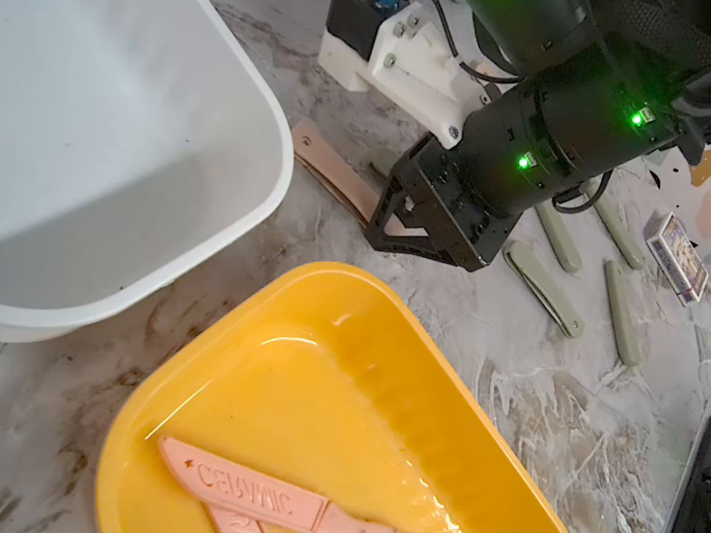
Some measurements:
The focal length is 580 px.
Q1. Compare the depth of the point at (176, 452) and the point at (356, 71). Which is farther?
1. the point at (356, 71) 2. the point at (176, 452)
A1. 1.

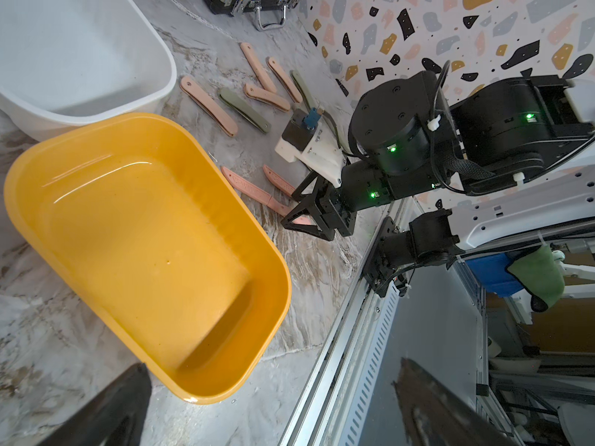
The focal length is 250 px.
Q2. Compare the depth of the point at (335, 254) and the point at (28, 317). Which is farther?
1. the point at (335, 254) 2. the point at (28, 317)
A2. 1.

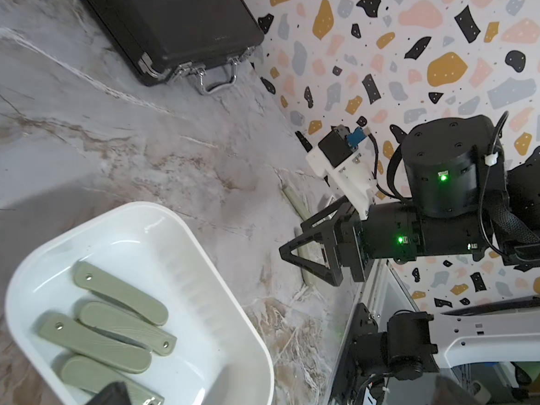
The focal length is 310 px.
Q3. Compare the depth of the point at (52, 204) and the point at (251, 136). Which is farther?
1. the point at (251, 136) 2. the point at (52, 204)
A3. 1.

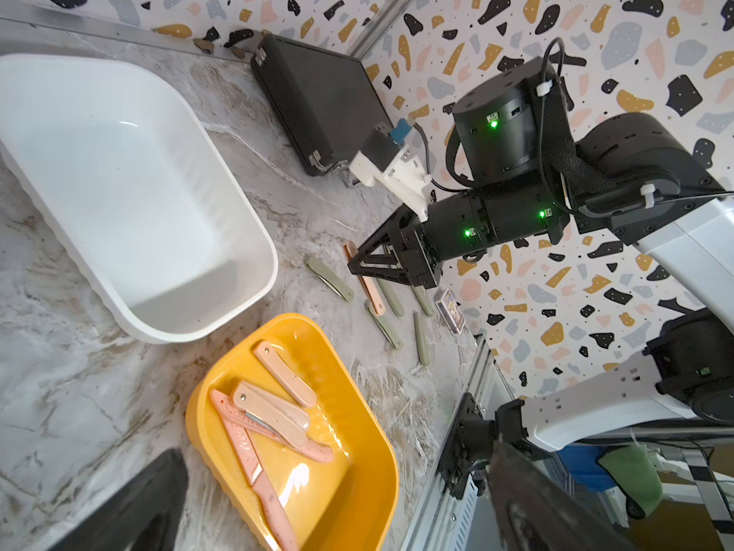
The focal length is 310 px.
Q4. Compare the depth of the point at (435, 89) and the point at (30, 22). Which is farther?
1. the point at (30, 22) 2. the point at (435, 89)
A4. 2.

